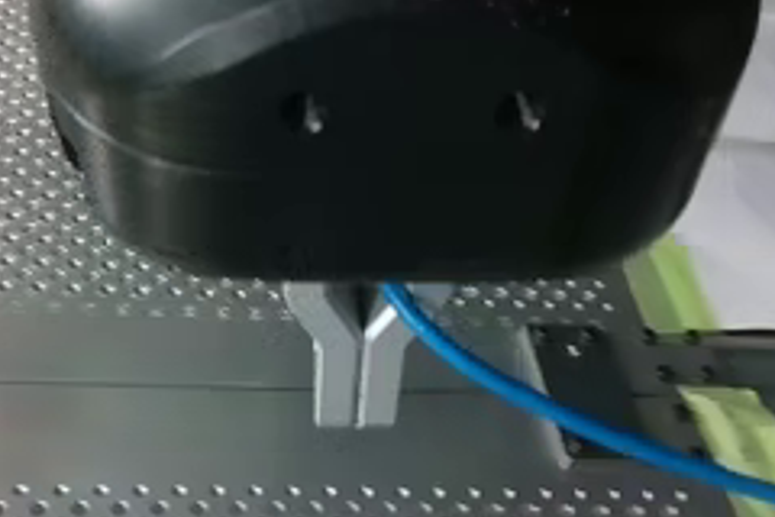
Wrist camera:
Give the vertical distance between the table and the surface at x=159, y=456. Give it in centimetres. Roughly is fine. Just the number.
0
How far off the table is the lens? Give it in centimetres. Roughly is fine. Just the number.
44
